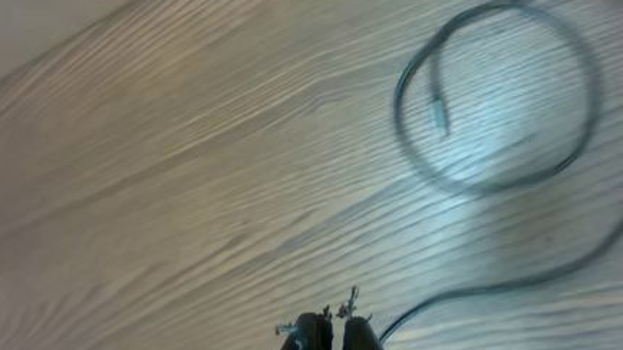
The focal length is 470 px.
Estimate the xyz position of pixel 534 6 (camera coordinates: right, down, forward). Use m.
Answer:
(0.165, -0.124, 0.329)

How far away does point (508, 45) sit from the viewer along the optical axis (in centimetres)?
33.8

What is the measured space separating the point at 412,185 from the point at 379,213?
0.036m

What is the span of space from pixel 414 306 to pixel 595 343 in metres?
0.133

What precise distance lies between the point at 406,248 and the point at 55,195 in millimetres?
387

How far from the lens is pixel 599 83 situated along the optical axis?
315 millimetres

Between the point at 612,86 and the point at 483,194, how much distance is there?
11.8 cm

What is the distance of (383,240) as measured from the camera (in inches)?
15.00

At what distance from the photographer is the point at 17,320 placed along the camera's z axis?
1.814 feet

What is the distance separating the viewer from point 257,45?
0.420 metres

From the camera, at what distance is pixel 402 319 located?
1.239 ft

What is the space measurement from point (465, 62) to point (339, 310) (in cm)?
22.9

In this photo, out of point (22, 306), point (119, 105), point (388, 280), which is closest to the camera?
point (388, 280)

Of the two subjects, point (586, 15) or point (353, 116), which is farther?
point (353, 116)

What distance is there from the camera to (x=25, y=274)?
0.545m

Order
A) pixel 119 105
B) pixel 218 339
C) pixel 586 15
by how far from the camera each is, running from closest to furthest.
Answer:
pixel 586 15 < pixel 218 339 < pixel 119 105

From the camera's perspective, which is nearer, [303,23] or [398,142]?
[398,142]

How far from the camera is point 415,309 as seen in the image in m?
0.373

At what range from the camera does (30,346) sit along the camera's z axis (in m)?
0.546

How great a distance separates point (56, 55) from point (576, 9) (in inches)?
19.83

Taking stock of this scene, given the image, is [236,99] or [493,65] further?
[236,99]

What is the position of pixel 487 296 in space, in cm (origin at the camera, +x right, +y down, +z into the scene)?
(13.6, 9.3, 35.1)

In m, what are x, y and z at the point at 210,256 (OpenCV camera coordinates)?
(-0.094, 0.076, 0.448)
